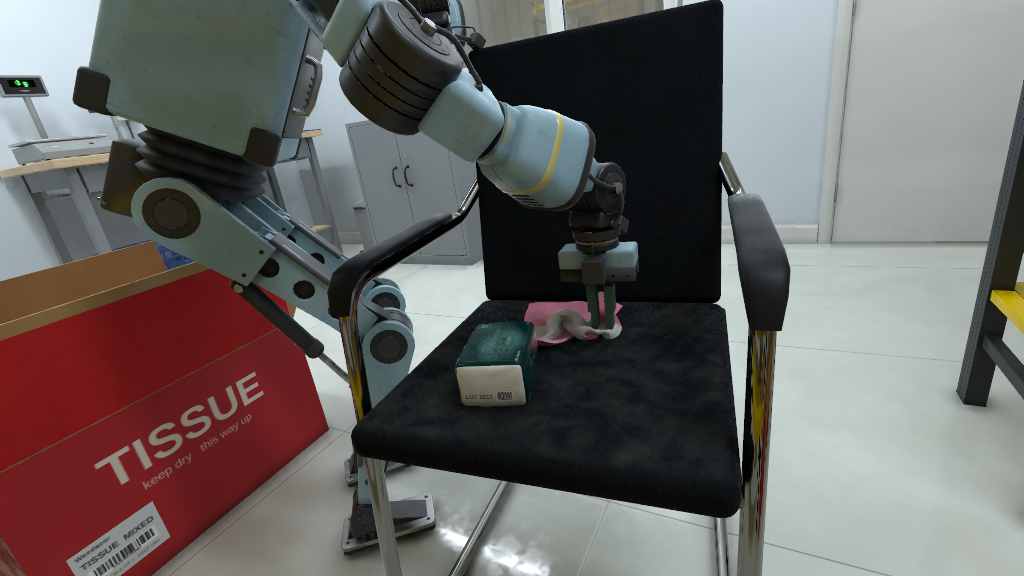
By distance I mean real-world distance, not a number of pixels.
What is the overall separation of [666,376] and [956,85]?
7.538ft

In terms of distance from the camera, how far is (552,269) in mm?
907

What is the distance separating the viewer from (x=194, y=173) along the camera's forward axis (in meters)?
0.726

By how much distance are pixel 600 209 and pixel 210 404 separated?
1011mm

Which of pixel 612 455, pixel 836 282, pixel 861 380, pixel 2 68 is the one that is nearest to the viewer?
pixel 612 455

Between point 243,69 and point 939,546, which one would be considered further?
point 939,546

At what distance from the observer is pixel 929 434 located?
106.7 cm

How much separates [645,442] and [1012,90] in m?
2.481

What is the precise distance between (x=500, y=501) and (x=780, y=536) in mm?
551

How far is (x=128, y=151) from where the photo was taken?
2.445ft

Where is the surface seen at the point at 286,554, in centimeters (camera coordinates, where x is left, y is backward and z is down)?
(47.9, -99.7, 56.6)

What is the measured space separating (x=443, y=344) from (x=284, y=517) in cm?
68.0

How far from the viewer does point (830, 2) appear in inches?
79.20

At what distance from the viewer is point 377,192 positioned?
294.9 centimetres

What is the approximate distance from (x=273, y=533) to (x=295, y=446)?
0.279 m

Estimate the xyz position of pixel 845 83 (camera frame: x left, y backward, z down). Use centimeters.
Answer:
(-148.2, -208.6, -90.9)

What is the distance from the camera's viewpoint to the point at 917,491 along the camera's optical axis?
93.1 cm

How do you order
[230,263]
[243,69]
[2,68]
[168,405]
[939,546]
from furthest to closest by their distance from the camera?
[2,68], [168,405], [939,546], [230,263], [243,69]

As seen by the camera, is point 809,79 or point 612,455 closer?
point 612,455

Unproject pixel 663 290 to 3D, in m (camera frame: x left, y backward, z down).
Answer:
(-0.270, -0.836, 0.004)

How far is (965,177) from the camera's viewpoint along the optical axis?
201.9 cm

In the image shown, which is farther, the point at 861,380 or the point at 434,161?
the point at 434,161

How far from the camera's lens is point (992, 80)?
1.878m
